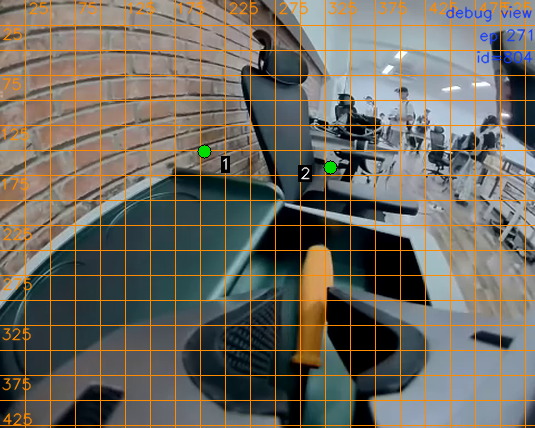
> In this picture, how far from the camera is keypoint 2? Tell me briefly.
I'd estimate 2.60 m.
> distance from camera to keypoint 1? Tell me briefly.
Roughly 0.63 m.
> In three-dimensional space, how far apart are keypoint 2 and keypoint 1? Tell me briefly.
The distance is about 2.41 m.
